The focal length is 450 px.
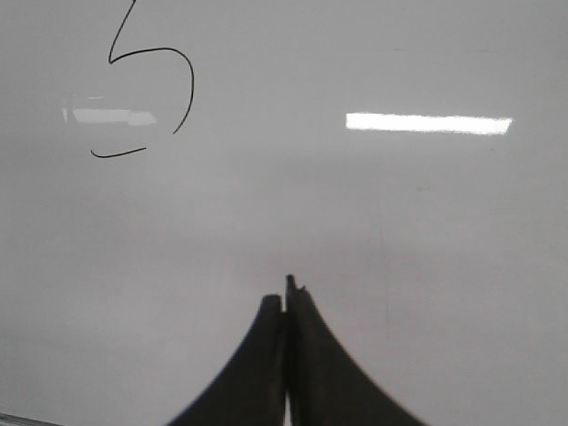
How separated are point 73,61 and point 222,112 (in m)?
0.144

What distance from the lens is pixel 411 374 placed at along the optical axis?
335 mm

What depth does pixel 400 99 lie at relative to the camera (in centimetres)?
33.2

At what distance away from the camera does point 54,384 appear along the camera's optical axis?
413 mm

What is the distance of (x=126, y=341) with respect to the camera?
390mm

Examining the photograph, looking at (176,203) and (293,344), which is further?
(176,203)

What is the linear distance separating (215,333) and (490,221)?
0.225 meters

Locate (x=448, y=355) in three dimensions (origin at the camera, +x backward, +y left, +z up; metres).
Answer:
(-0.328, -0.118, -0.102)

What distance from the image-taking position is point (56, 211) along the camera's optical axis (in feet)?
1.316

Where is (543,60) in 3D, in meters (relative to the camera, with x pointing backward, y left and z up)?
(-0.310, -0.177, 0.104)

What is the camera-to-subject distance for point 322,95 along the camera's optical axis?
1.130 feet

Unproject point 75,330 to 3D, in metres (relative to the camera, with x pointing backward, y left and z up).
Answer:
(-0.402, 0.183, -0.103)

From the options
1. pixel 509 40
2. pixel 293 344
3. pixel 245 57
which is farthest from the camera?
pixel 245 57

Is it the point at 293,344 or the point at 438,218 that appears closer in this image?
the point at 293,344

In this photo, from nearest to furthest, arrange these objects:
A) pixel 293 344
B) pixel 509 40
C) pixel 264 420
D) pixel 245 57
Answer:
pixel 264 420 < pixel 293 344 < pixel 509 40 < pixel 245 57

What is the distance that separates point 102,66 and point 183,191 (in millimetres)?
128

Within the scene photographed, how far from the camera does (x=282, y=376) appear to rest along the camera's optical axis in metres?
0.080

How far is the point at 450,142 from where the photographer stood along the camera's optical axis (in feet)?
1.071

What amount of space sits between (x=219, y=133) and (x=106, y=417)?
0.266 m

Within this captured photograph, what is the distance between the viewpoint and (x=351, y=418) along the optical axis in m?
0.064

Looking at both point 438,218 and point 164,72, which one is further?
point 164,72

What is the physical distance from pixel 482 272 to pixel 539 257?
3.9cm

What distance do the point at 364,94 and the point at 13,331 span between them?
37.5 cm
